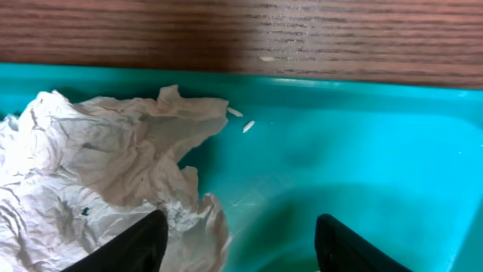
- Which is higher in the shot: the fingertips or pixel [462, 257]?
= the fingertips
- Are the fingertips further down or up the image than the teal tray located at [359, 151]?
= down
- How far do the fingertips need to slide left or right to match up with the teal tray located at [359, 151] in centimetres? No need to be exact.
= right: 6
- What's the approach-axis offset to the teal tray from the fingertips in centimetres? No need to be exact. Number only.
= 3
